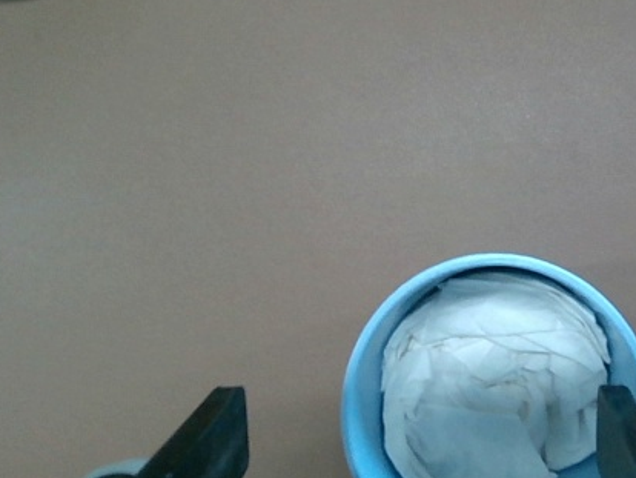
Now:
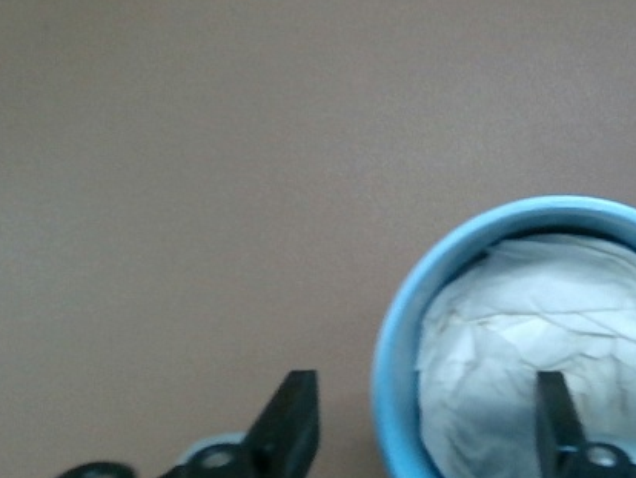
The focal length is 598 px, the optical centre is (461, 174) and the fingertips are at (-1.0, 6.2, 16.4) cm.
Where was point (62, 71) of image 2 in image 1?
[52, 77]
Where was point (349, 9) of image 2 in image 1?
[316, 29]
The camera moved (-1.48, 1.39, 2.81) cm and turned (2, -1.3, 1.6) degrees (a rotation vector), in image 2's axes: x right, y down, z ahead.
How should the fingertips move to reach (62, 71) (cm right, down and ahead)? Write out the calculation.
In image 1: (52, 77)
Lens distortion: small
Without the rotation = (52, 77) rotated by (-2, 1.3, -1.6) degrees = (71, 111)
Disparity in y = 111 − 71 = 40 px
Pixels from centre = 111 − 174 = -63 px
Depth = (focal length × move down − pixels from centre × move ahead) / disparity = (598 × 1.39 − (-63) × 2.81) / 40 = (831.22 − (-177.03)) / 40 = 1008.25 / 40 = 25.2 cm
Right of the camera ≈ -17.0 cm
Down from the camera ≈ -4.4 cm
Offset = (right, down, depth) − fingertips = (-17.0, -4.4, 25.2) − (-1.0, 6.2, 16.4) = (-16.0, -10.6, 8.8) cm
If I closed now, would that point be between the fingertips? no
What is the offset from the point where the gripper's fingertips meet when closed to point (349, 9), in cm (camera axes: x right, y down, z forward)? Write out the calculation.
In image 1: (316, 29)
Lens distortion: small
Without the rotation = (316, 29) rotated by (-2, 1.3, -1.6) degrees = (328, 55)
Disparity in y = 55 − 9 = 46 px
Pixels from centre = 55 − 174 = -119 px
Depth = (focal length × move down − pixels from centre × move ahead) / disparity = (598 × 1.39 − (-119) × 2.81) / 46 = (831.22 − (-334.39)) / 46 = 1165.61 / 46 = 25.3 cm
Right of the camera = (x − centre x) × depth / focal length = (349 − 461) × 25.3 / 598 = -4.7 cm
Down from the camera = (y − centre y) × depth / focal length = (9 − 174) × 25.3 / 598 = -7.0 cm
Offset = (right, down, depth) − fingertips = (-4.7, -7.0, 25.3) − (-1.0, 6.2, 16.4) = (-3.7, -13.2, 8.9) cm
If I closed now, would that point be between the fingertips? no
